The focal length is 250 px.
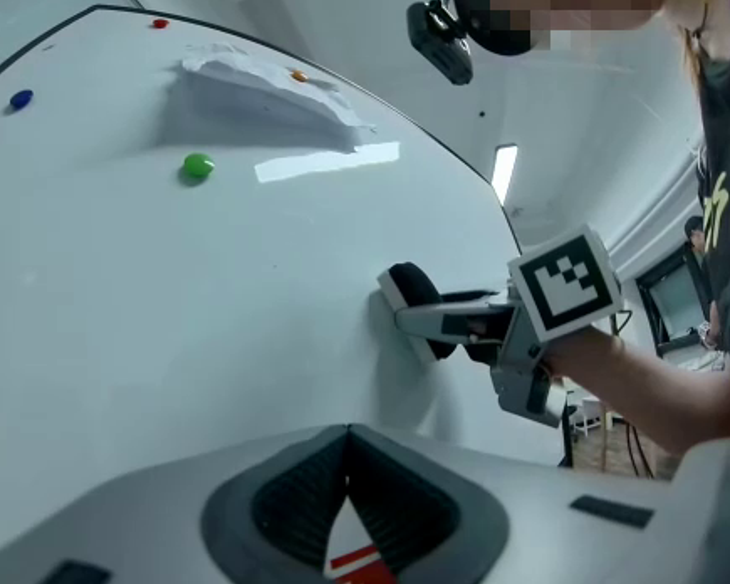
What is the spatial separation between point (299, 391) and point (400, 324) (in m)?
0.13

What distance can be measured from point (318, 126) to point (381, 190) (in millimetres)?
141

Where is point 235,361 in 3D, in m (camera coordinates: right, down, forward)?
(-0.094, 0.051, 0.167)

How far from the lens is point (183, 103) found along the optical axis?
0.729 ft

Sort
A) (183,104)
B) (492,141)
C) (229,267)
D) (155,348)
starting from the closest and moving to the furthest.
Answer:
1. (155,348)
2. (229,267)
3. (183,104)
4. (492,141)

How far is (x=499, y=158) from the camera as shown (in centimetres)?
215.4

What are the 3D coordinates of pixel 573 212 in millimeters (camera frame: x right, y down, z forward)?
(3105, -1203, 3176)

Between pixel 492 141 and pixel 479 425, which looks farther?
pixel 492 141

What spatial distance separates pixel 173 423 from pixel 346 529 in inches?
6.23

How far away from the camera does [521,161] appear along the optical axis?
2.83m

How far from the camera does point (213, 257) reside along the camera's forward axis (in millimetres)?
187

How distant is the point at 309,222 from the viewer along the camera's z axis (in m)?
0.26

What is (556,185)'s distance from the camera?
3082 millimetres

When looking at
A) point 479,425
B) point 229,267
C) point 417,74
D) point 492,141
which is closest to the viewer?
point 229,267

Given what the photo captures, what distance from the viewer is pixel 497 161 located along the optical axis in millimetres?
2195

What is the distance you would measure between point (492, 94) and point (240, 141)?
3.00 metres

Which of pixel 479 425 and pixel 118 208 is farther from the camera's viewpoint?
pixel 479 425

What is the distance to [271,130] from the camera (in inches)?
11.31

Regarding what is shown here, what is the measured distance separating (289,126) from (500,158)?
99.76 inches

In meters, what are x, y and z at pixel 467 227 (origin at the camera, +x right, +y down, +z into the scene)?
(0.218, -0.138, 0.518)

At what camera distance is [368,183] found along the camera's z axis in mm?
359

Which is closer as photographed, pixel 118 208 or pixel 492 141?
pixel 118 208
